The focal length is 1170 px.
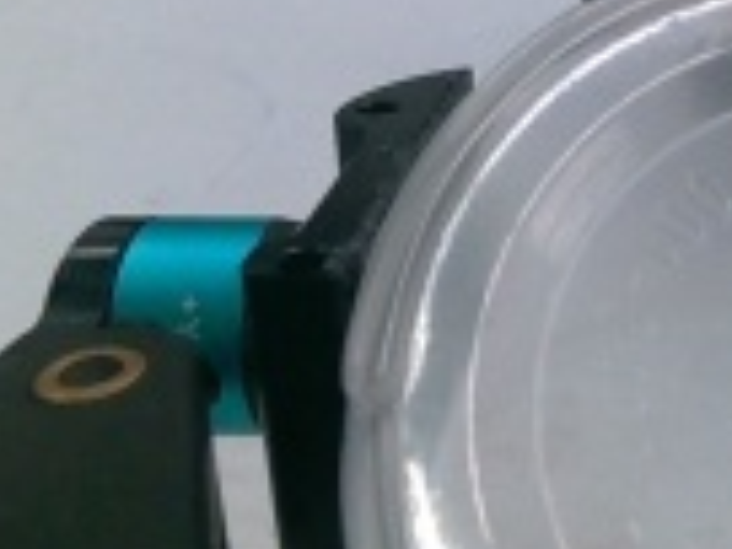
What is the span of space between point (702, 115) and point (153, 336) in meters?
0.038

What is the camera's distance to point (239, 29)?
469mm

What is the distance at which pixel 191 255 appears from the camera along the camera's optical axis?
91 millimetres

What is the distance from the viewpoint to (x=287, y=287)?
84 mm

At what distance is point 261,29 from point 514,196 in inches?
15.95

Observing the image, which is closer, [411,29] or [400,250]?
[400,250]

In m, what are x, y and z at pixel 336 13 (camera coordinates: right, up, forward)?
(-0.011, 0.104, 0.477)

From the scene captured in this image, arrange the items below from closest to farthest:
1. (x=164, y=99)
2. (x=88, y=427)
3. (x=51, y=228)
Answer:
(x=88, y=427)
(x=51, y=228)
(x=164, y=99)

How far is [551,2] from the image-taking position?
479mm

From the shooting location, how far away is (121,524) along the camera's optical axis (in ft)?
0.207

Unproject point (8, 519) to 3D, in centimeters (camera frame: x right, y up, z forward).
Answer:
(-1.7, -1.2, 6.5)

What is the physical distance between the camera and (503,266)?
0.247ft

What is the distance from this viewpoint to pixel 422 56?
0.448 m

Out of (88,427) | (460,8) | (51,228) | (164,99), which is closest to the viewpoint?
(88,427)

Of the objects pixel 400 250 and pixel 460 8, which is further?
pixel 460 8

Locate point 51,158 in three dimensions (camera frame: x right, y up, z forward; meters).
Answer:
(-0.098, 0.039, 0.410)

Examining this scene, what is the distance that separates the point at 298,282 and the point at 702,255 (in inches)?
1.08

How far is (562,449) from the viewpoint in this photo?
73 mm

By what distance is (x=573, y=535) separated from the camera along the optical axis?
2.82 inches

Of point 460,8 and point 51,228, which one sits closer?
point 51,228

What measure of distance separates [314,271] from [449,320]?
0.013 metres
